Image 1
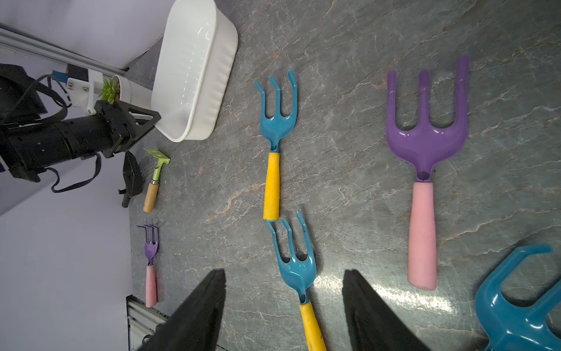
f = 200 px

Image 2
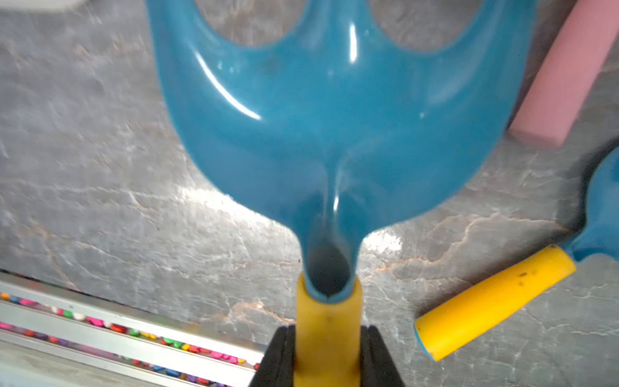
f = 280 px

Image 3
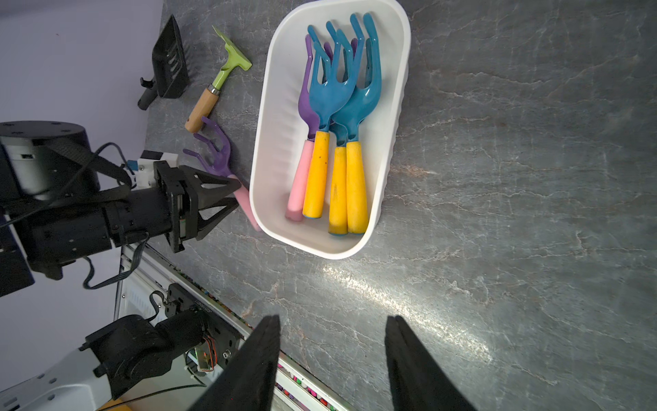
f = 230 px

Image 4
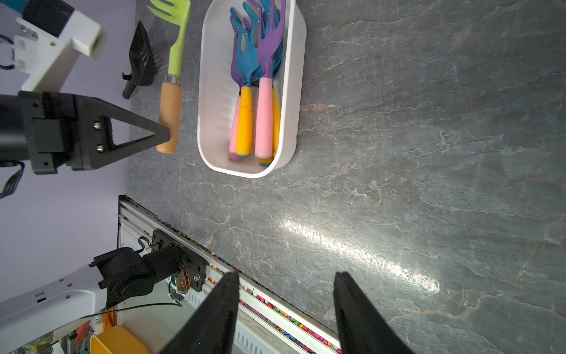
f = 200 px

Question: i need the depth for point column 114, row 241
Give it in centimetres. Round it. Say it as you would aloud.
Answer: Sixty-three centimetres.

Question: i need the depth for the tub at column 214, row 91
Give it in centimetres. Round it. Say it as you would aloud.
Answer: Thirty-three centimetres.

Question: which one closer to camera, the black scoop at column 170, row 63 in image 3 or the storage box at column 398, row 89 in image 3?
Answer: The storage box.

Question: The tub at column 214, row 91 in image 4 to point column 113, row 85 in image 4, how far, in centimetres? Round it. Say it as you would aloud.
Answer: Forty-one centimetres.

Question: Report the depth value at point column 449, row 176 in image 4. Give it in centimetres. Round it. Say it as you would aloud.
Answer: Twenty-two centimetres.

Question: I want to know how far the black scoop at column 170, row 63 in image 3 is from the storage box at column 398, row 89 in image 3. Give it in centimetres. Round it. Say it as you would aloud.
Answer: Forty-five centimetres.

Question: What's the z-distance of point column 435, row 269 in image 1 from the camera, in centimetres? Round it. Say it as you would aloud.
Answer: Twenty centimetres.

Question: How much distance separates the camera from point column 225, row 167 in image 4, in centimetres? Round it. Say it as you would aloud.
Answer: Thirty-one centimetres.

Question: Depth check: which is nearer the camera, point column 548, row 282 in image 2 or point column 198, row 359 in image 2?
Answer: Point column 548, row 282 in image 2.

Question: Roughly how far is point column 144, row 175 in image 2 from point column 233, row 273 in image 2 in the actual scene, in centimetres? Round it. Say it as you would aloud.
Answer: Nine centimetres.

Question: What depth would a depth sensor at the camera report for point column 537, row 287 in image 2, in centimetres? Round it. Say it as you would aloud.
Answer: Sixteen centimetres.

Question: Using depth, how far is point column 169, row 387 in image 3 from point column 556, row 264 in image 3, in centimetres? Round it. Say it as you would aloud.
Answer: Sixty-six centimetres.

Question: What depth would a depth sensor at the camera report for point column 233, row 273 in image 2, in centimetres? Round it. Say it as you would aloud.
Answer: Twenty-one centimetres.

